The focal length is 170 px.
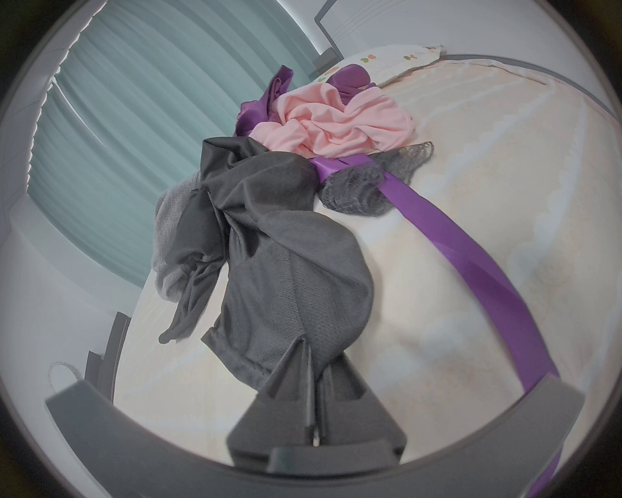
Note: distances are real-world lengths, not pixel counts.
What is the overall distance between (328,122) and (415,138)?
94 mm

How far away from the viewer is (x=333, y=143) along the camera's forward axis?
6.69 inches

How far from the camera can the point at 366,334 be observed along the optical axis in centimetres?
7.8

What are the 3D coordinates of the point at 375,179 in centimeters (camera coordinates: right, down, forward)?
(5.1, -5.4, 12.0)

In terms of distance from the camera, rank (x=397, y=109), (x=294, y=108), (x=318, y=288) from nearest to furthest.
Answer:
(x=318, y=288) → (x=397, y=109) → (x=294, y=108)

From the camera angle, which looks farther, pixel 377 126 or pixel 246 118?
pixel 246 118

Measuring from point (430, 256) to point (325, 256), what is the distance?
2.30 inches

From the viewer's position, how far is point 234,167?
160mm

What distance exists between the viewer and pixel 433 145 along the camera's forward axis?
0.369 ft

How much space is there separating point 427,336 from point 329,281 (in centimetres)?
5.6

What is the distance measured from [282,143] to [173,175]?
5.053ft

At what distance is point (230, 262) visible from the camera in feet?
0.558

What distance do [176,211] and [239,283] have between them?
21.3 centimetres

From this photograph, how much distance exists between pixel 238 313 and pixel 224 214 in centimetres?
12.6

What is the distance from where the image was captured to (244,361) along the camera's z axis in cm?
9.4

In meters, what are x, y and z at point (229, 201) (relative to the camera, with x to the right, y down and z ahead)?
(-0.080, -0.047, 0.151)

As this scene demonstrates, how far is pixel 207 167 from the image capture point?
16.7cm

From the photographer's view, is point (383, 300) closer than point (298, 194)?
Yes

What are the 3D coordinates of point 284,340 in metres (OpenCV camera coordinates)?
(-0.015, 0.052, 0.088)

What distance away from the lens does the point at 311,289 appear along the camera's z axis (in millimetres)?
92

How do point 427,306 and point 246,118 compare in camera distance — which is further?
point 246,118

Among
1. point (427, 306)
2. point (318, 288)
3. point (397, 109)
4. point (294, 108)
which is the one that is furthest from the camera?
point (294, 108)

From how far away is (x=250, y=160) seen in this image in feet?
0.499
